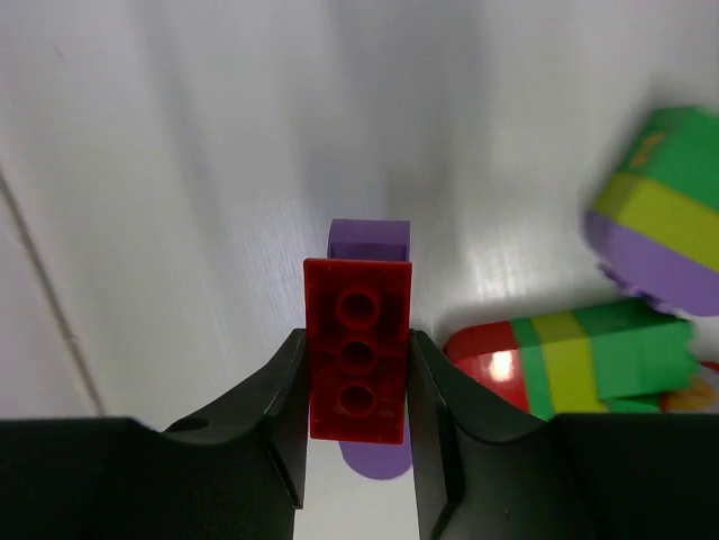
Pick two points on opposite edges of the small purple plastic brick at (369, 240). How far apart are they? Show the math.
Physical size ≈ 3.1 cm
Opposite edges: (328, 239), (409, 241)
Apparent size = √((409 − 328)² + (241 − 239)²) = 81 px
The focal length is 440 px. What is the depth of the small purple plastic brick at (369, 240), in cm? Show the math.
Depth = focal length × physical size / apparent size = 440 × 3.1 / 81 = 16.8 cm
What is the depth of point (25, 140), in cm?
23.7
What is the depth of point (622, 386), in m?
0.19
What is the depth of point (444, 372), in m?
0.10
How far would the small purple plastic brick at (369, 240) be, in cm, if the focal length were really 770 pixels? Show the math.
Depth = focal length × physical size / apparent size = 770 × 3.1 / 81 = 29.5 cm
